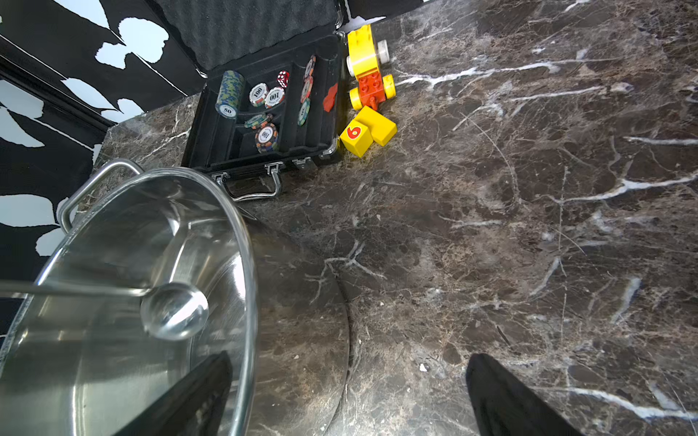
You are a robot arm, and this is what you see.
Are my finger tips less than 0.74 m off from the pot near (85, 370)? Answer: Yes.
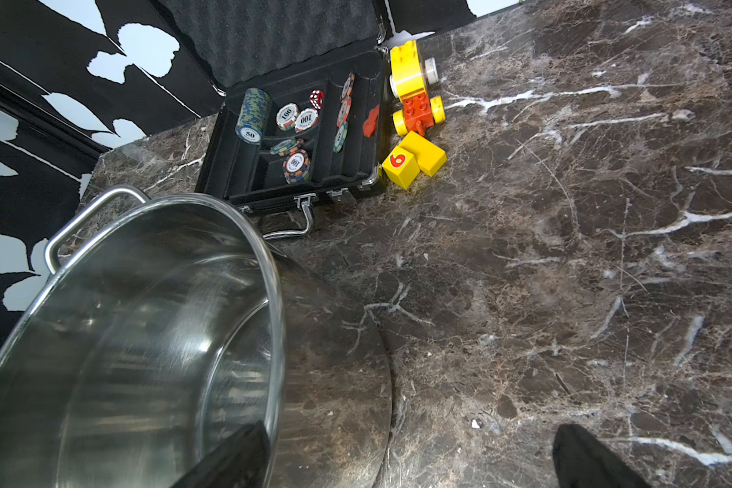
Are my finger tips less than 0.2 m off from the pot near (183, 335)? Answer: No.
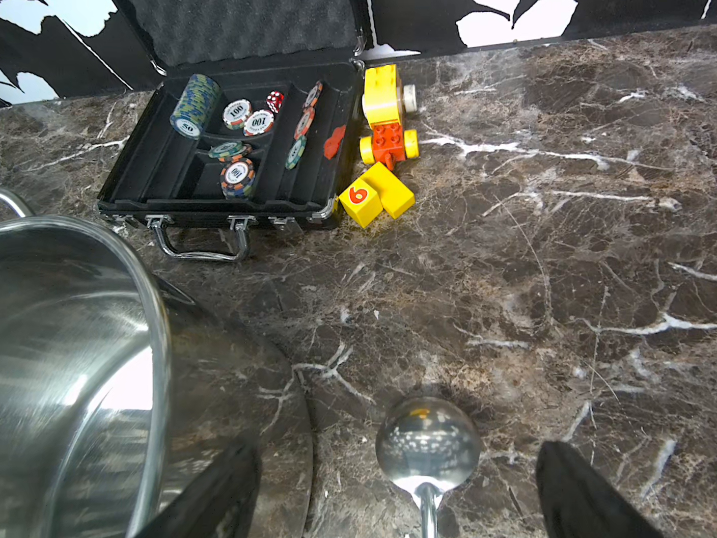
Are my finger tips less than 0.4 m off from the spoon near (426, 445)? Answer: Yes.
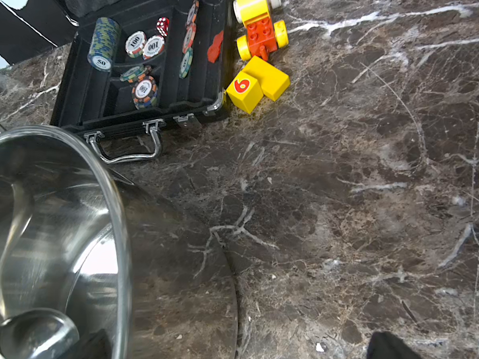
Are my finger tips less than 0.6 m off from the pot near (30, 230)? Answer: Yes.
